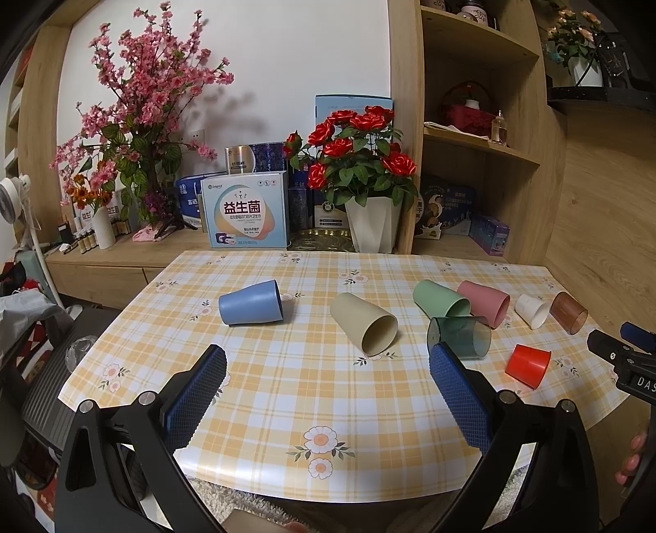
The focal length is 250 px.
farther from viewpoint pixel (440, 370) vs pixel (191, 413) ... pixel (440, 370)
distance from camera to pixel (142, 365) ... 32.0 centimeters
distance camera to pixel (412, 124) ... 53.8 centimeters
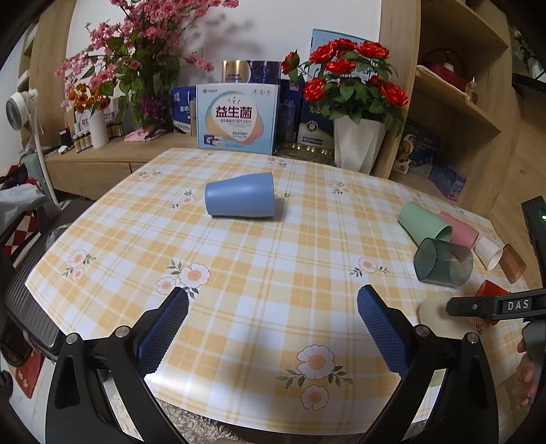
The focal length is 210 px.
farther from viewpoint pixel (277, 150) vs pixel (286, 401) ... pixel (277, 150)
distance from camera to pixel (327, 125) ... 73.2 centimeters
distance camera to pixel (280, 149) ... 70.8 centimeters
